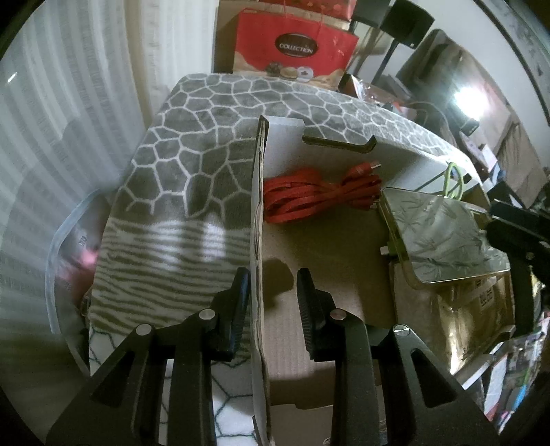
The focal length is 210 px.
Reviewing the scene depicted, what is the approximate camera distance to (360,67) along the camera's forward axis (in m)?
0.820

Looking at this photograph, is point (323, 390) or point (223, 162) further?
point (223, 162)

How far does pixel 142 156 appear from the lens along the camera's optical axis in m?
0.161

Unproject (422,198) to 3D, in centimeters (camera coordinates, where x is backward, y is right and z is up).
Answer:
(-13.1, 11.2, 1.8)

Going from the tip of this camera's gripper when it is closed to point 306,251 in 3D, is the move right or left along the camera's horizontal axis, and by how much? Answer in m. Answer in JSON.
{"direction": "right", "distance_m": 0.023}

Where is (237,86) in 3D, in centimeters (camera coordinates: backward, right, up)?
(-22.5, -4.5, 17.1)

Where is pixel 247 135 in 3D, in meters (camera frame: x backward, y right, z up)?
(-0.190, -0.025, 0.083)

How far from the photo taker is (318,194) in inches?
5.20

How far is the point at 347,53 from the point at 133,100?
54.5 centimetres

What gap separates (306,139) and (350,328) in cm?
11.0

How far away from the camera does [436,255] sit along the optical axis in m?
0.101

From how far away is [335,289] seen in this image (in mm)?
138

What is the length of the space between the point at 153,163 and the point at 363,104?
290mm

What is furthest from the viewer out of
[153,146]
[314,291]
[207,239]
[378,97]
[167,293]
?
[378,97]

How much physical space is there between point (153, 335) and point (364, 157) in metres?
0.158

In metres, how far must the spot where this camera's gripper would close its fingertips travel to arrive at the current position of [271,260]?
0.013

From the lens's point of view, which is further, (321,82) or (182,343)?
(321,82)

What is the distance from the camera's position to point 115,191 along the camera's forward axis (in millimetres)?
361

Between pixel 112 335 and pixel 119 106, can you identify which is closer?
pixel 112 335

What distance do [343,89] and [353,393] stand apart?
0.787 meters

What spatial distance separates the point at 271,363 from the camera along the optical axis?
0.359ft

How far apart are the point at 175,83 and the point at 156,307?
325 mm

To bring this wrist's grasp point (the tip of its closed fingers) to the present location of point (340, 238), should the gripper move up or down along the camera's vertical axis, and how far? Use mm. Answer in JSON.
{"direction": "up", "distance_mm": 22}

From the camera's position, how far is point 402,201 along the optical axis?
0.416ft

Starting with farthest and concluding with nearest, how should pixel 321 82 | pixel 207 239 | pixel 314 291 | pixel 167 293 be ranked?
pixel 321 82
pixel 207 239
pixel 167 293
pixel 314 291

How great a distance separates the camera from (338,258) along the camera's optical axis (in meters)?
0.150

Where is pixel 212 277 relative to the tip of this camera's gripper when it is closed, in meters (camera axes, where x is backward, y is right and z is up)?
(-0.001, -0.040, -0.001)
